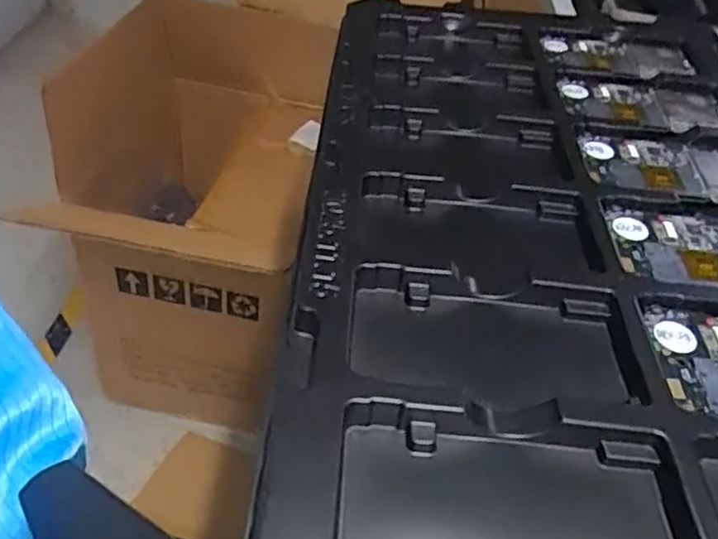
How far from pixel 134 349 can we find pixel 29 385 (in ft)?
2.761

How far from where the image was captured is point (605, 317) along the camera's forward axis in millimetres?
335

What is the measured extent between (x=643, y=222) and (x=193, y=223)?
0.619 m

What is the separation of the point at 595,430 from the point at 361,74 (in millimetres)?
351

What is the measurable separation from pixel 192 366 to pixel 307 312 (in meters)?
0.790

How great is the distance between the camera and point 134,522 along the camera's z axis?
17.9cm

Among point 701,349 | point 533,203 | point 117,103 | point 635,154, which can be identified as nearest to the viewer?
point 701,349

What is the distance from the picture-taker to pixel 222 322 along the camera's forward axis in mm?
973

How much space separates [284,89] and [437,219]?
2.812 ft

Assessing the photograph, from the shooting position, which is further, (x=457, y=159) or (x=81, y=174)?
(x=81, y=174)

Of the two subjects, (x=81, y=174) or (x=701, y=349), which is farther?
(x=81, y=174)

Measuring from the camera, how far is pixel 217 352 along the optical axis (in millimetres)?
1019

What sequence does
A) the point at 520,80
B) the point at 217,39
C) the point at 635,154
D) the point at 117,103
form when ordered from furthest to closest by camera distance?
the point at 217,39
the point at 117,103
the point at 520,80
the point at 635,154

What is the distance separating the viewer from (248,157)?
1047mm

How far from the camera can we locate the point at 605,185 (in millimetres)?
412

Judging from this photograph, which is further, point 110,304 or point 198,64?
point 198,64

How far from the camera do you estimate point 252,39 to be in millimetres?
1099

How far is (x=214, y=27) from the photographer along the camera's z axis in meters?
1.083

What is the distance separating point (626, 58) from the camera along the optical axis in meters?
0.565

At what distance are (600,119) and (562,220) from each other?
0.408 ft

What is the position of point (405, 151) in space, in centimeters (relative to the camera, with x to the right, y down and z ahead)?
(3.3, -8.4, 46.3)

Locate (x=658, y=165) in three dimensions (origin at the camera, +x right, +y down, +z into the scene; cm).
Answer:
(20.1, -7.0, 44.0)

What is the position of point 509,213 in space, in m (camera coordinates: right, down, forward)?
(0.093, -0.035, 0.403)
